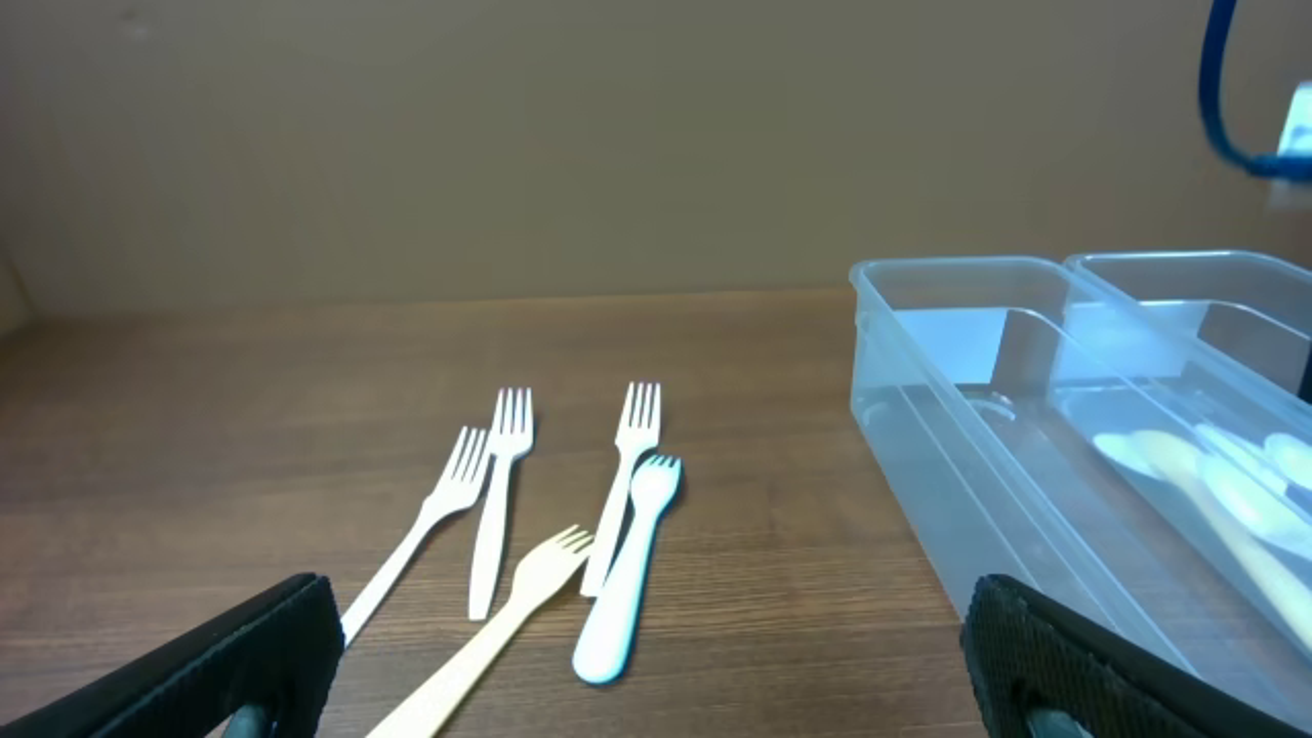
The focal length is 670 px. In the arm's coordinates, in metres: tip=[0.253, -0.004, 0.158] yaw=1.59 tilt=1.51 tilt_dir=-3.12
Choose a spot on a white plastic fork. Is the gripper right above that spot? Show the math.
White plastic fork: pixel (640, 421)
Spot straight below the gripper: below the picture
Error right in the picture ≈ -0.014 m
Error up in the picture ≈ 0.299 m
Picture right, in the arm's axes = (cos(yaw), sin(yaw)) = (cos(1.59), sin(1.59)) = (-0.019, 1.000)
Picture up, in the arm's axes = (-sin(yaw), cos(yaw)) = (-1.000, -0.019)
Move = error right × picture right + error up × picture up = -0.014 × (-0.019, 1.000) + 0.299 × (-1.000, -0.019) = (-0.299, -0.020) m
Target = tip + move = (0.253, -0.004) + (-0.299, -0.020) = (-0.046, -0.024) m
Distance to move = √((-0.299)² + (-0.020)²) = 0.300 m
Lined up (within 0.02 m)? 0.300 ≥ 0.02, so no
